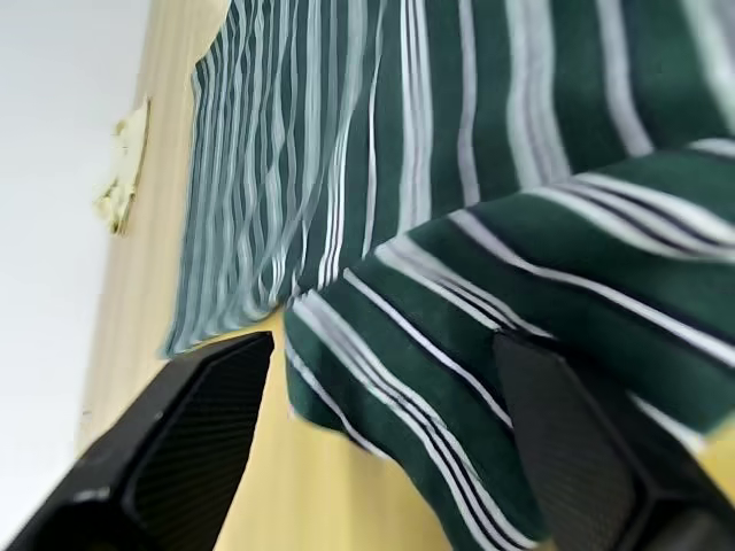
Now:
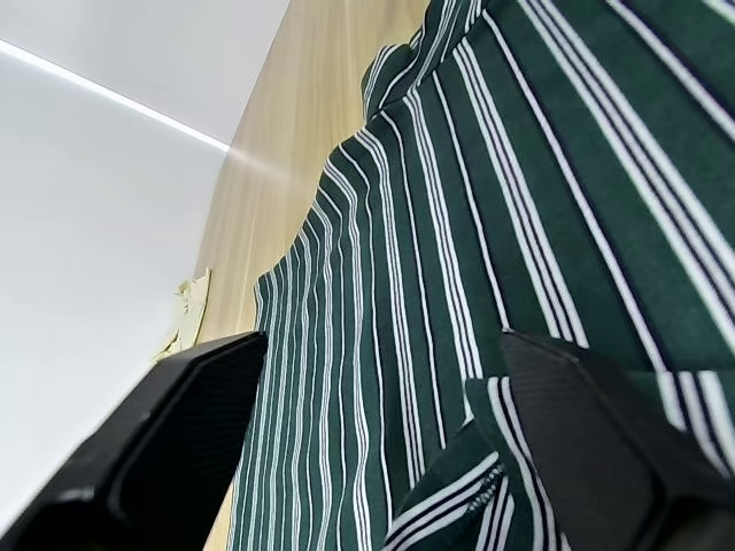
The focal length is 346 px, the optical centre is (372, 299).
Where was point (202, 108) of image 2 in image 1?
out of view
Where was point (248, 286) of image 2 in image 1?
[188, 97]
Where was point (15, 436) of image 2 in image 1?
out of view
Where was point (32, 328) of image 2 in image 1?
out of view
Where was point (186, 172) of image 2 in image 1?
out of view
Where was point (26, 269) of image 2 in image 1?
out of view
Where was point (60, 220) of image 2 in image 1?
out of view
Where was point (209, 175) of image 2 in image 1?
out of view
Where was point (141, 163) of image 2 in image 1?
out of view
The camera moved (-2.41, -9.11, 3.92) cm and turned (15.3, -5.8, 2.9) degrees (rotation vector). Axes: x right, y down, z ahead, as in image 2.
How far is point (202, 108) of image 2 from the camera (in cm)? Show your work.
Same point in image 1: out of view, so can't triangulate
Estimated depth ≈ 85.1 cm
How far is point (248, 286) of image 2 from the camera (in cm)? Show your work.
Same point in image 1: (188, 97)
Lens distortion: small
Without the rotation = (188, 97) rotated by (-15.3, 5.8, -2.9) degrees = (240, 219)
Shift in y = 219 - 286 = -67 px
Pixels from centre = 219 - 299 = -80 px
Depth = (focal length · move down - pixels from centre · move ahead) / shift = (346 · (-9.11) - (-80) · 3.92) / (-67) = (-3152.06 - (-313.6)) / (-67) = -2838.46 / (-67) = 42.4 cm
